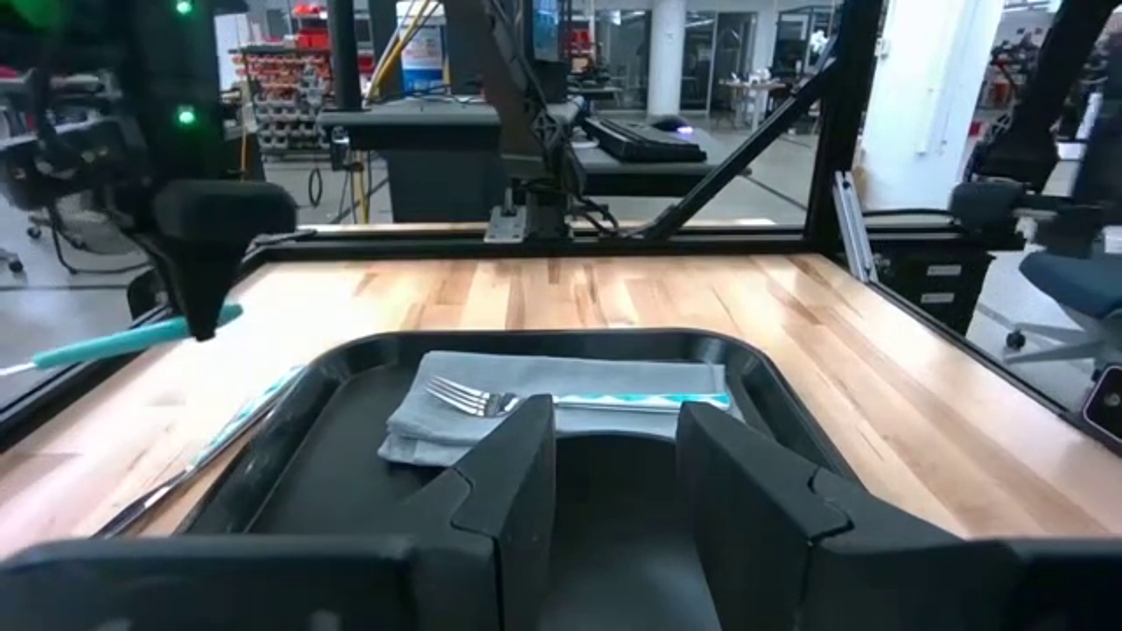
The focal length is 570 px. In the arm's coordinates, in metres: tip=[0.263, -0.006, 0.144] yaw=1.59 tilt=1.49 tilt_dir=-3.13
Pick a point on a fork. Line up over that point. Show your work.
Fork: pixel (460, 397)
Going straight down, the gripper lands: below the image
Gap right in the image ≈ -0.085 m
Gap up in the image ≈ 0.255 m
Image right, in the arm's axes = (cos(yaw), sin(yaw)) = (cos(1.59), sin(1.59)) = (-0.019, 1.000)
Image up, in the arm's axes = (-sin(yaw), cos(yaw)) = (-1.000, -0.019)
Move = gap right × image right + gap up × image up = -0.085 × (-0.019, 1.000) + 0.255 × (-1.000, -0.019) = (-0.253, -0.090) m
Goal = tip + move = (0.263, -0.006) + (-0.253, -0.090) = (0.010, -0.096) m
Distance to move = √((-0.253)² + (-0.090)²) = 0.269 m
Lined up before moving (within 0.02 m)? 0.269 ≥ 0.02, so no
